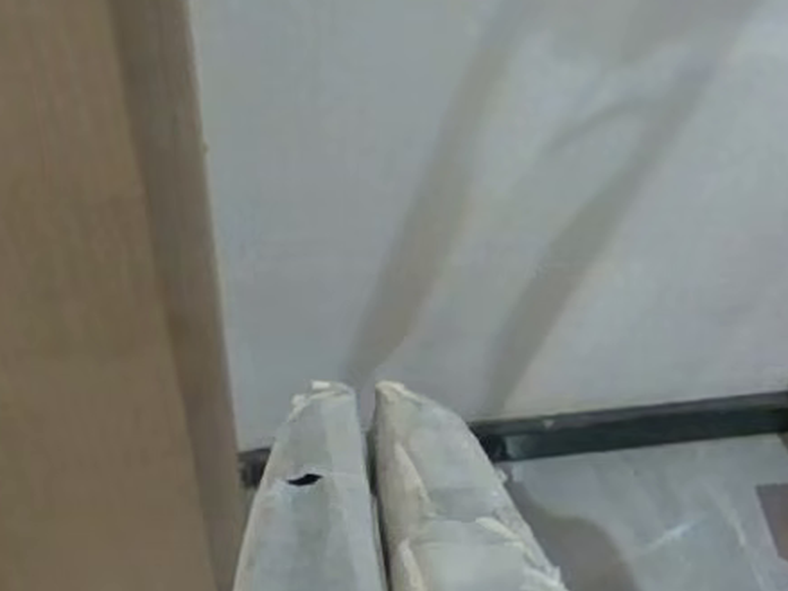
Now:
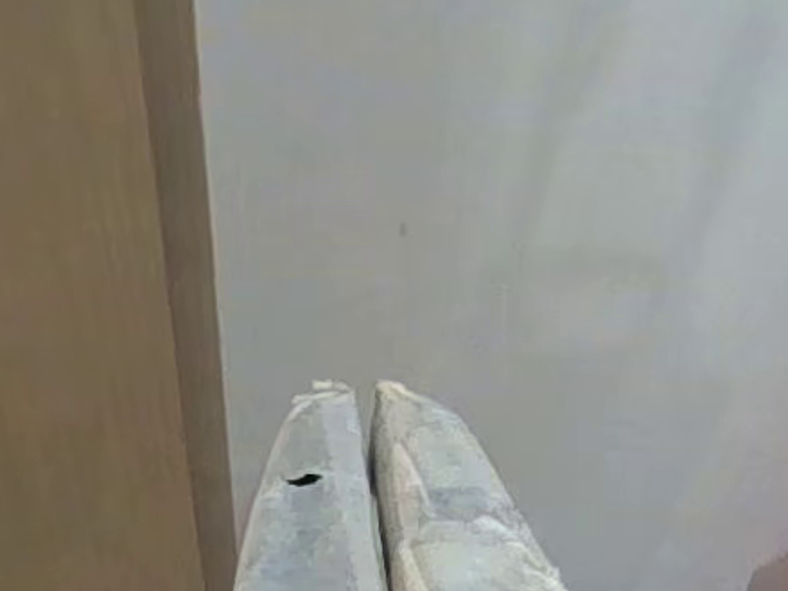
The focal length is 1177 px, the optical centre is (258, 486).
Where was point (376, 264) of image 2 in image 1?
[399, 22]
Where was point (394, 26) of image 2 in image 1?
out of view
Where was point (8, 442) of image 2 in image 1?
out of view
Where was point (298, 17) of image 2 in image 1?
out of view
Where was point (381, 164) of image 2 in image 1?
out of view
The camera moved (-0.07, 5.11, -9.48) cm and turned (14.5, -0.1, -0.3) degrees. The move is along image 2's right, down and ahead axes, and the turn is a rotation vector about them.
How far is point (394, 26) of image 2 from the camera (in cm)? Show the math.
In image 1: out of view, so can't triangulate
Depth ≈ 50.7 cm
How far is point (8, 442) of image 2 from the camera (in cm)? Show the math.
In image 1: out of view, so can't triangulate
Depth ≈ 45.2 cm
